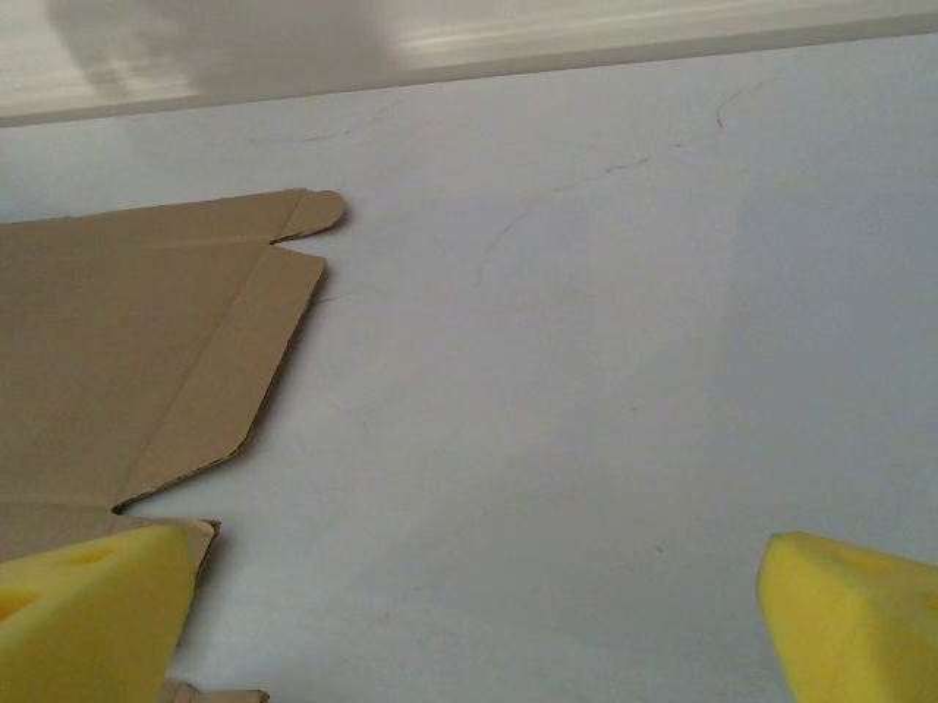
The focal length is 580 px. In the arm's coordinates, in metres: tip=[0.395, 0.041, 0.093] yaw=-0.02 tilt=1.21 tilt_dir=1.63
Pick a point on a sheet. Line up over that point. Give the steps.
Sheet: at (132, 337)
Where the gripper would land: (535, 678)
Offset right in the picture ≈ -0.194 m
Offset up in the picture ≈ 0.160 m
Picture right, in the arm's axes = (cos(yaw), sin(yaw)) = (cos(-0.02), sin(-0.02)) = (1.000, -0.020)
Picture up, in the arm's axes = (-sin(yaw), cos(yaw)) = (0.020, 1.000)
Move = offset right · picture right + offset up · picture up = -0.194 · (1.000, -0.020) + 0.160 · (0.020, 1.000) = (-0.191, 0.164) m
New position = tip + move = (0.395, 0.041) + (-0.191, 0.164) = (0.204, 0.205) m
Distance to move = √((-0.191)² + 0.164²) = 0.252 m
Already lined up (within 0.02 m)? 0.252 ≥ 0.02, so no
